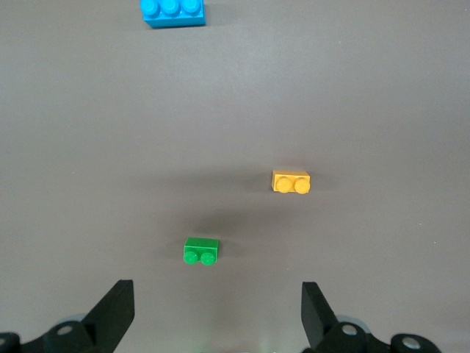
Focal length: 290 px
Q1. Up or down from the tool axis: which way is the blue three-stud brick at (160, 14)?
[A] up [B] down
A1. [A]

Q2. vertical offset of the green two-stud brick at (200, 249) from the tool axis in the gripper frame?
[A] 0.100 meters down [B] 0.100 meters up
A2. [A]

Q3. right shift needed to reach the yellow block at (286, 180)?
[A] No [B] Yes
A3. [B]

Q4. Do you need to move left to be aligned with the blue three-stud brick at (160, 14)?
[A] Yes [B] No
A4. [A]

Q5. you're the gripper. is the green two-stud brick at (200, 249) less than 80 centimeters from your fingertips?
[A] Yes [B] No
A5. [A]

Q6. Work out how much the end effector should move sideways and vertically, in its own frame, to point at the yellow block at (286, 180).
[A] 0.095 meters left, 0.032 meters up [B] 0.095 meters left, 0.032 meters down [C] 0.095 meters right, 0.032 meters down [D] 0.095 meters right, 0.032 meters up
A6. [D]

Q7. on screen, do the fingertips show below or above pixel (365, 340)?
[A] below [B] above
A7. [B]

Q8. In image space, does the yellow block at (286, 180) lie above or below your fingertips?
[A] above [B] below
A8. [A]

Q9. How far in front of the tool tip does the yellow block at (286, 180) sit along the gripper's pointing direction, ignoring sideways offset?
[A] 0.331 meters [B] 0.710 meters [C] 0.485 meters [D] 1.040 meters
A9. [A]

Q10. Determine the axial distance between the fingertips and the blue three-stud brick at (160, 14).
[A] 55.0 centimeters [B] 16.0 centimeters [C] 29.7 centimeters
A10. [C]

